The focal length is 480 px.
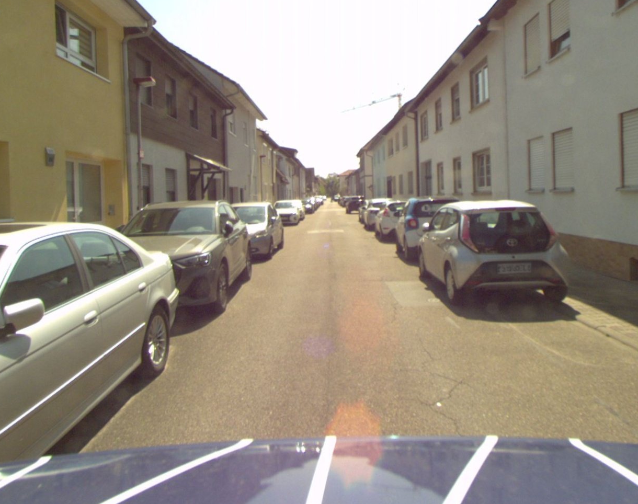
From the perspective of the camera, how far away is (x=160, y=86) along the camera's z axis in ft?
43.3

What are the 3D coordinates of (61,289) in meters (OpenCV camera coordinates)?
(-1.70, 0.24, 3.26)

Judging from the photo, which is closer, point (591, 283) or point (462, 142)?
point (591, 283)

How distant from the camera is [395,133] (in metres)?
33.2

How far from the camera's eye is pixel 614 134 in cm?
772

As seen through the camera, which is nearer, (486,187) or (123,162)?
(123,162)

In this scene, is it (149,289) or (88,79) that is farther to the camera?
(88,79)

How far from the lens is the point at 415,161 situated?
25.7m

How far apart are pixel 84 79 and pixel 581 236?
10.1m

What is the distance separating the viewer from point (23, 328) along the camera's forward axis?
3.24 m

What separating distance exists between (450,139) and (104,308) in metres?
17.1

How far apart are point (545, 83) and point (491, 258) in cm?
595

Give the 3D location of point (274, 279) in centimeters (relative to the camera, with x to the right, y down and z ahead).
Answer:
(-91, 53, 1012)

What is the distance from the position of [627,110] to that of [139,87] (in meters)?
9.87

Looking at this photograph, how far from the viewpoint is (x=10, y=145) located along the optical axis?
7020mm

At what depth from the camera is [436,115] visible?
68.2ft

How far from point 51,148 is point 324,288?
530cm

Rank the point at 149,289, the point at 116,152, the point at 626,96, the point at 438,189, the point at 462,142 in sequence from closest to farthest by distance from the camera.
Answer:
the point at 149,289 → the point at 626,96 → the point at 116,152 → the point at 462,142 → the point at 438,189

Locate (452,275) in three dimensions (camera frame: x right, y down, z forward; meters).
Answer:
(1.82, 0.30, 6.46)

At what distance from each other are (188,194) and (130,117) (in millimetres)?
4918

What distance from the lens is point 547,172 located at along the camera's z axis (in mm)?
10386

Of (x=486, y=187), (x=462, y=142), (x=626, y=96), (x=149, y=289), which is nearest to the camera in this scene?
(x=149, y=289)

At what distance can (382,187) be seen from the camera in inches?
1706
